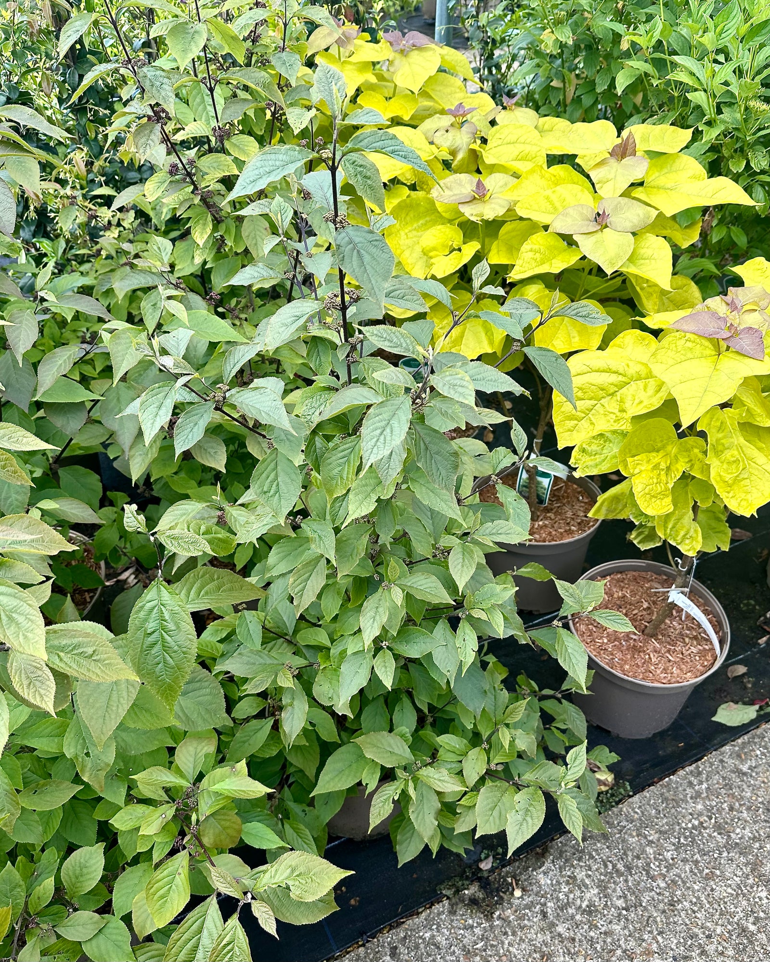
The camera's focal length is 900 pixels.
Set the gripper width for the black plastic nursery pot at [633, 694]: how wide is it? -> 0.24 metres
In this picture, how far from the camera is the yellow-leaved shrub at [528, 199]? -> 1.43 metres
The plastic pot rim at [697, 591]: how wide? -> 0.27 metres
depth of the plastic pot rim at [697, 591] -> 1.64 metres
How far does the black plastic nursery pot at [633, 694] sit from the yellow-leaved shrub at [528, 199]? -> 0.84 metres
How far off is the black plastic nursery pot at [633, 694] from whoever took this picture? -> 1.53 metres
